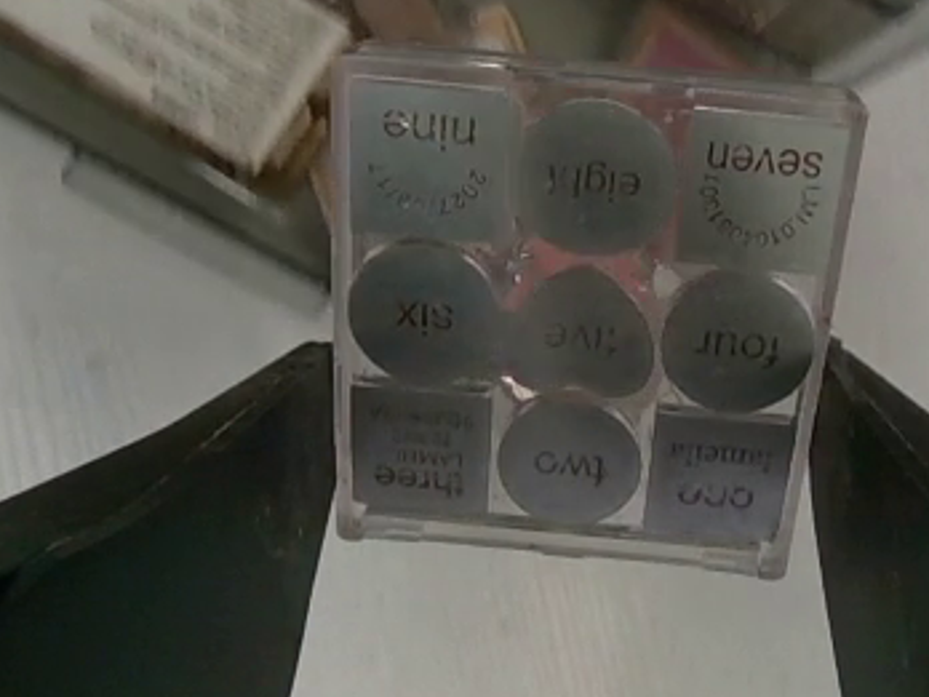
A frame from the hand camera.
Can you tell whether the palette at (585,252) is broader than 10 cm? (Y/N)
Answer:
N
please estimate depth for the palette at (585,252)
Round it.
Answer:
about 12 cm
